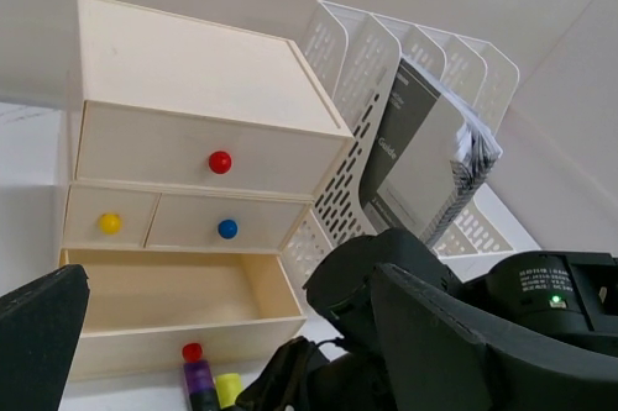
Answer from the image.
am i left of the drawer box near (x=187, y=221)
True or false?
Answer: false
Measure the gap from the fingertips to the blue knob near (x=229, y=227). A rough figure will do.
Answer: 31 cm
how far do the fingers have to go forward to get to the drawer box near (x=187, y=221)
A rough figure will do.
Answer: 20 cm
